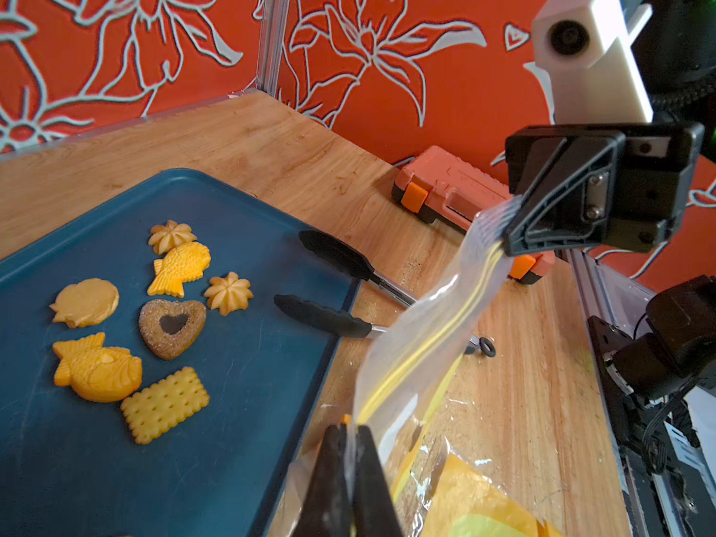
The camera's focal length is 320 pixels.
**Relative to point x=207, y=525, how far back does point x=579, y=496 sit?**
~10.3cm.

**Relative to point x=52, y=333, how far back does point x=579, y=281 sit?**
~34.6cm.

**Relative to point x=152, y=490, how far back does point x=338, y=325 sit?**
~9.5cm.

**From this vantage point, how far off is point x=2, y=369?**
~20.7cm.

